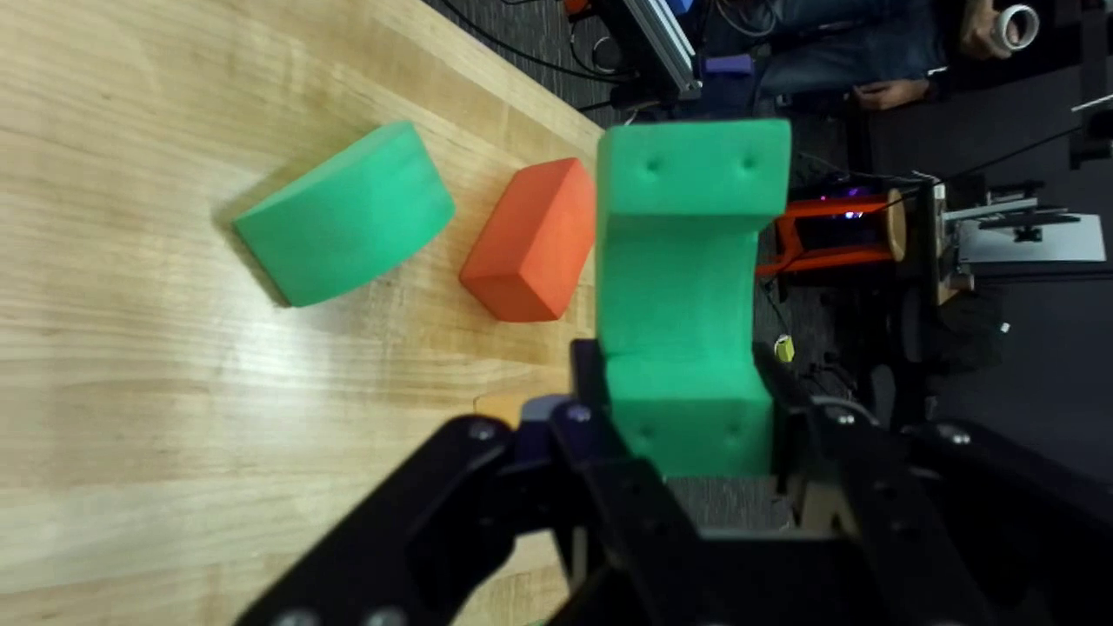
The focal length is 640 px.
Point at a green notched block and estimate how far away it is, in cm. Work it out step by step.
Pixel: (693, 176)
Edges: (688, 475), (694, 123)
Span in the image = sqrt((694 - 688)**2 + (475 - 123)**2) = 352 px
True span ~ 7.9 cm
Distance = focal length * true span / span in the image = 640 * 7.9 / 352 = 14.4 cm
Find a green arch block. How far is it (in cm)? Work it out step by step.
Pixel: (349, 220)
Edges: (268, 272), (434, 167)
Span in the image = sqrt((434 - 268)**2 + (272 - 167)**2) = 196 px
True span ~ 6.8 cm
Distance = focal length * true span / span in the image = 640 * 6.8 / 196 = 22.2 cm
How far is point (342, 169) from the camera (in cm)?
20.7
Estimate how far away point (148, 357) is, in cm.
19.2
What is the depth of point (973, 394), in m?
4.185
